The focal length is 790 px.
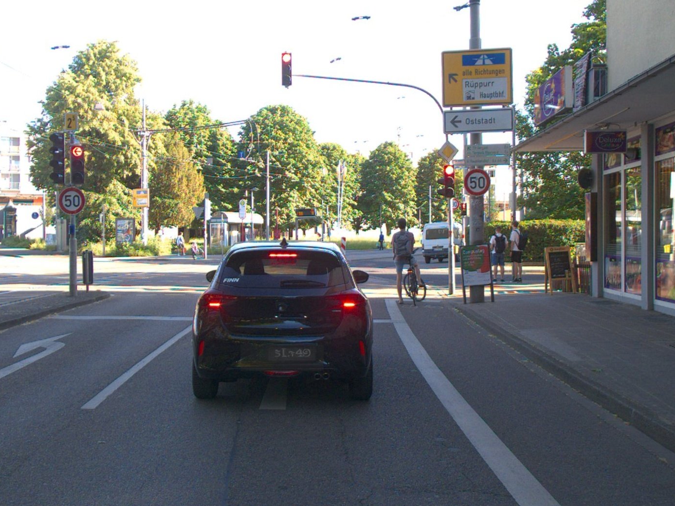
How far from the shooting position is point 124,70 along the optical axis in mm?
58752

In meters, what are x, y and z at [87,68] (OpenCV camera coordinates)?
(-18.76, -13.20, 58.21)

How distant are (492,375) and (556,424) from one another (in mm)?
2194

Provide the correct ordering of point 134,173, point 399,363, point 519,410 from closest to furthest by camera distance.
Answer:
point 519,410, point 399,363, point 134,173

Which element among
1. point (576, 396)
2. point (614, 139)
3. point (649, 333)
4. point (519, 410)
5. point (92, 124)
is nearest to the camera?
point (519, 410)

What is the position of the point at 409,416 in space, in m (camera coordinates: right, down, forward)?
(0.62, 1.35, 6.84)

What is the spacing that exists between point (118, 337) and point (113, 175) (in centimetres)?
5019

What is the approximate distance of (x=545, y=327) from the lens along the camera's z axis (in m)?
11.9

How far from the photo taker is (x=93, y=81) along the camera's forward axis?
56.3 metres

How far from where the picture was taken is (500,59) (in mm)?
17484

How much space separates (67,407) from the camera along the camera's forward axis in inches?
267

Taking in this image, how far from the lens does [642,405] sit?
6.84 metres

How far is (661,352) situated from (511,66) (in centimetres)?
973

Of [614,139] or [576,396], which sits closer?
[576,396]

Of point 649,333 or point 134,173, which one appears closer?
point 649,333

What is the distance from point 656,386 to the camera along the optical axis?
744cm

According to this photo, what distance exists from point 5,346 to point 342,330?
5.73 metres

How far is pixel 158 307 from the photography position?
16.1 metres

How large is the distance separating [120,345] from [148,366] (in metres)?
1.90

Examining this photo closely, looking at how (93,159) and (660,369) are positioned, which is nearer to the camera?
(660,369)

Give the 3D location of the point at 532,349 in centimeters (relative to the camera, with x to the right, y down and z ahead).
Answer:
(250, 118, 1023)

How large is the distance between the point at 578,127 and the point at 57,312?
10.3 m

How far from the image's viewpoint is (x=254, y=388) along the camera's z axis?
7.68 meters
